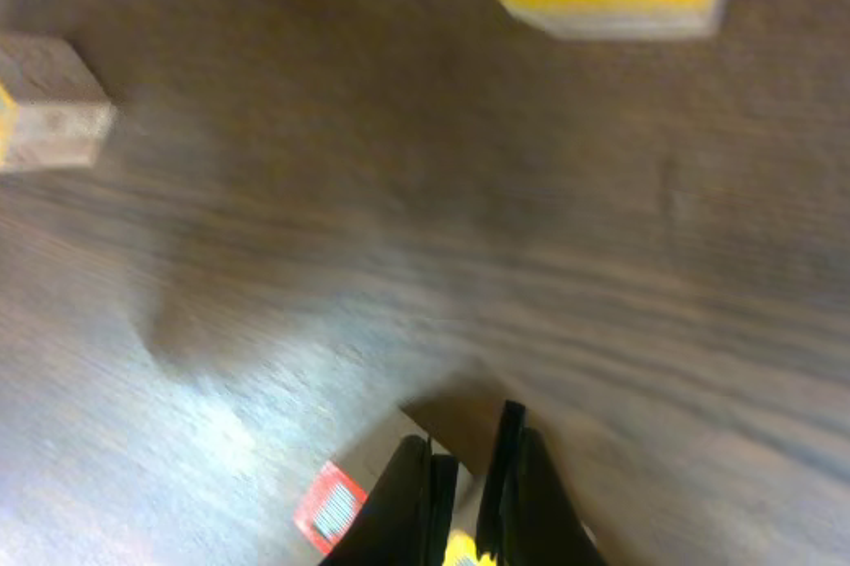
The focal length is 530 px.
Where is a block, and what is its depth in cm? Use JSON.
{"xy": [25, 101], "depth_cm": 16.1}
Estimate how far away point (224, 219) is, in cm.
17.1
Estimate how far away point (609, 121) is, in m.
0.112
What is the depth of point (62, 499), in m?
0.281
